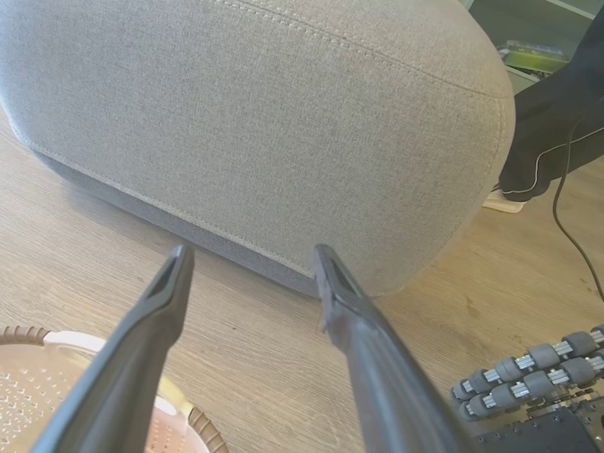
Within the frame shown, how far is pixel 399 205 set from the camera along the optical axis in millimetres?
272

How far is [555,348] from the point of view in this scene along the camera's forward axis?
0.314 m

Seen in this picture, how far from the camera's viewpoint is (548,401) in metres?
0.345

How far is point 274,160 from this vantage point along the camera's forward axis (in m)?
0.271

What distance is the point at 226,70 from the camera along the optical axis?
23.8 cm

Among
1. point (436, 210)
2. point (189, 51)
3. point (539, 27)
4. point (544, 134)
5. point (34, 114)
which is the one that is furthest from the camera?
point (539, 27)

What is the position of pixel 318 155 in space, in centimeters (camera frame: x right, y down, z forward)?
(1.3, -5.9, 25.8)

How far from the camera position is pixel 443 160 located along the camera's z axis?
25.1cm

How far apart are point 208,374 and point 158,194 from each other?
221 mm

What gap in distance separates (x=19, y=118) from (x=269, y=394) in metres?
0.457

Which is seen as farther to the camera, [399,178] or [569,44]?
[569,44]

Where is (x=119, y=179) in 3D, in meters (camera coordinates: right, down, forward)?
(-0.220, -0.057, 0.347)

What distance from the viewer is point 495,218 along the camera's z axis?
830 mm

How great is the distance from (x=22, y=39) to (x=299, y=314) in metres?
0.461

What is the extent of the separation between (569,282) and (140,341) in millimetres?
920

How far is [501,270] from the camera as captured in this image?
0.688m

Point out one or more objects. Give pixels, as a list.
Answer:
- cable (592, 268)

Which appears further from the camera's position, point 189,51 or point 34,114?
point 34,114
